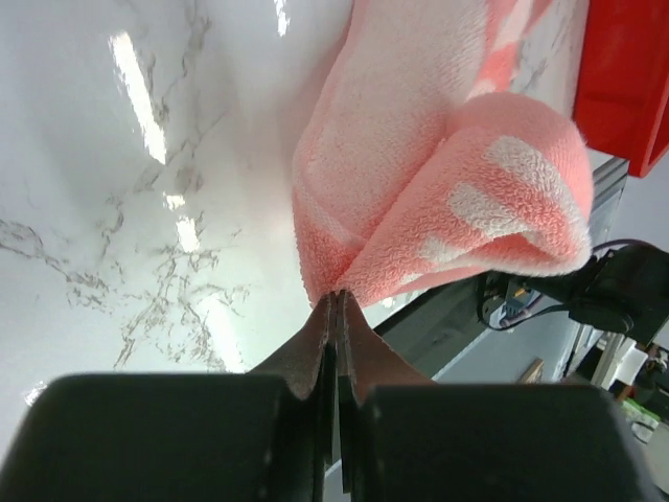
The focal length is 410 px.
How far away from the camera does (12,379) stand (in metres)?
0.165

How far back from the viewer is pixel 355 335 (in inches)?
4.13

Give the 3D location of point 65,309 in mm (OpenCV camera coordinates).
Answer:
(-114, 23, 167)

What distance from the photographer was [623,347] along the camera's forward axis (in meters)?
1.253

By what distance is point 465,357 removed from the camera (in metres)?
0.483

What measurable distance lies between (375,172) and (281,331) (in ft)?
0.459

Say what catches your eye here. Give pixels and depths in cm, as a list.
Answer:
- towel [439,178]: 13.4 cm

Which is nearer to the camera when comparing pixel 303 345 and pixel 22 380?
pixel 303 345

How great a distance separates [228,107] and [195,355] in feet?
0.427

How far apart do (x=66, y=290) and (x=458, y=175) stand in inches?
6.21

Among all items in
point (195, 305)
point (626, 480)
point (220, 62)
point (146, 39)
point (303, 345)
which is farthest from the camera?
point (195, 305)

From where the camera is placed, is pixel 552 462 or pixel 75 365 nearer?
pixel 552 462

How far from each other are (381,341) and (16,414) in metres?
0.170

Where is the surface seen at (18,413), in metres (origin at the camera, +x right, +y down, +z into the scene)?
(-0.137, 0.068, 0.172)

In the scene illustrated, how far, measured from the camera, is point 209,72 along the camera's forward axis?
168mm

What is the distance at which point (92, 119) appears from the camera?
14.7 cm

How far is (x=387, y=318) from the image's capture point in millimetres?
340

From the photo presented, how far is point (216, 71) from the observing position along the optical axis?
0.555ft
